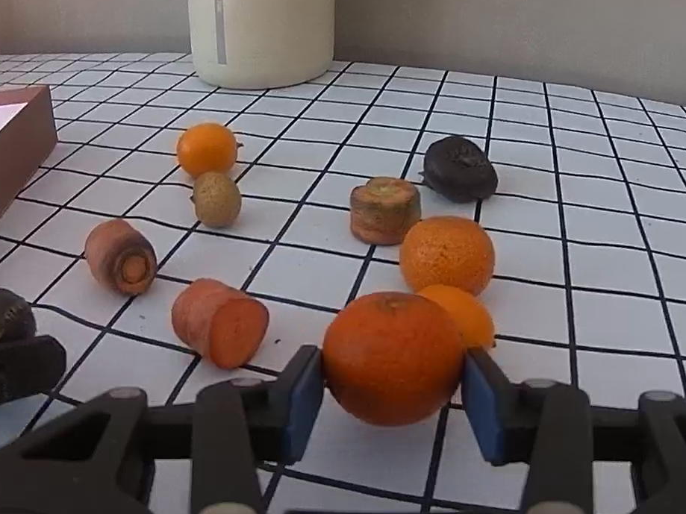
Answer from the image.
Q: I'm curious how wide the dark fruit seen at 459,170 is.
[a] 157 millimetres
[b] 20 millimetres
[c] 40 millimetres
[d] 79 millimetres
A: c
Q: The dark fruit seen at 459,170 — depth?
[a] 305 millimetres
[b] 137 millimetres
[c] 204 millimetres
[d] 92 millimetres
A: a
